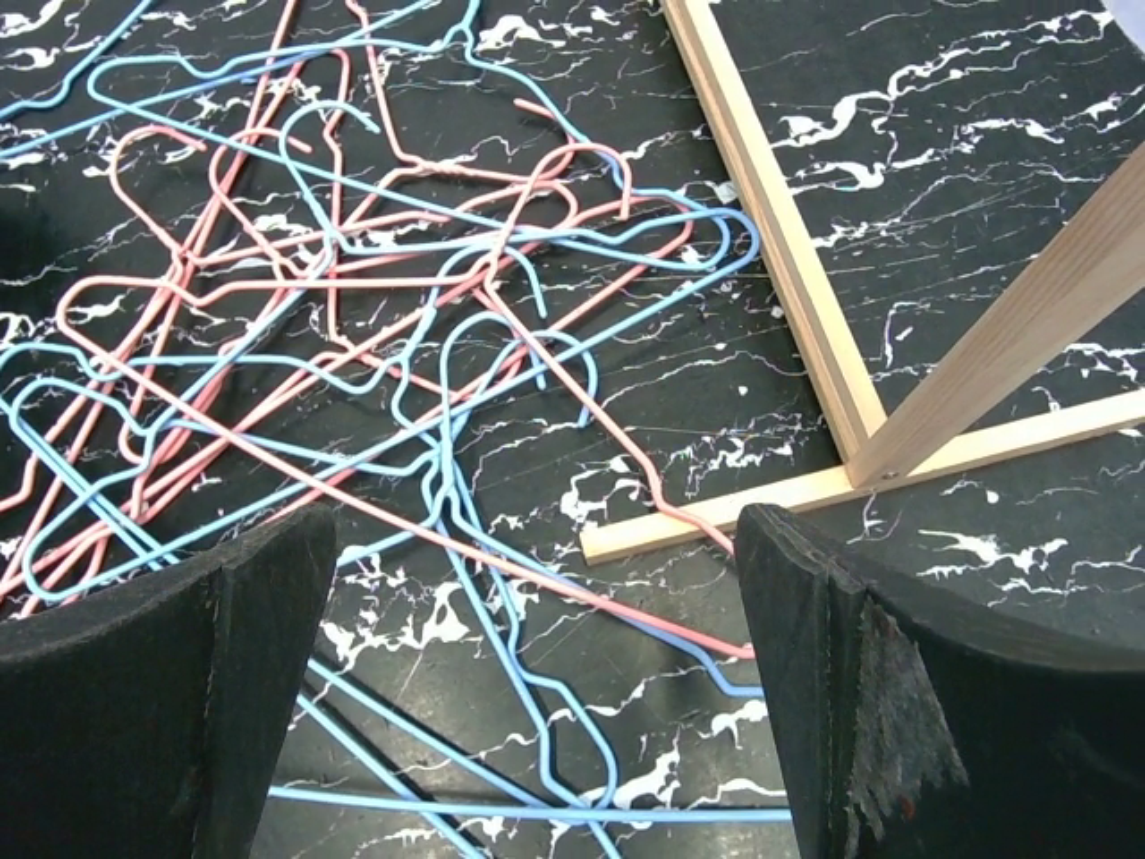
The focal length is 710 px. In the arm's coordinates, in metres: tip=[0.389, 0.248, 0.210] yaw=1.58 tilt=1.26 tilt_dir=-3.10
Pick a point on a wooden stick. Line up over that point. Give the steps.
Wooden stick: pixel (852, 410)
Where the gripper would land: (586, 624)
Gap right in the picture ≈ 0.122 m
Gap up in the picture ≈ 0.085 m
Picture right, in the arm's axes = (cos(yaw), sin(yaw)) = (cos(1.58), sin(1.58)) = (-0.009, 1.000)
Picture up, in the arm's axes = (-sin(yaw), cos(yaw)) = (-1.000, -0.009)
Move = gap right × picture right + gap up × picture up = 0.122 × (-0.009, 1.000) + 0.085 × (-1.000, -0.009) = (-0.086, 0.121) m
Target = tip + move = (0.389, 0.248) + (-0.086, 0.121) = (0.303, 0.369) m
Distance to move = √((-0.086)² + 0.121²) = 0.148 m
Lined up before the move (within 0.02 m)? 0.148 ≥ 0.02, so no
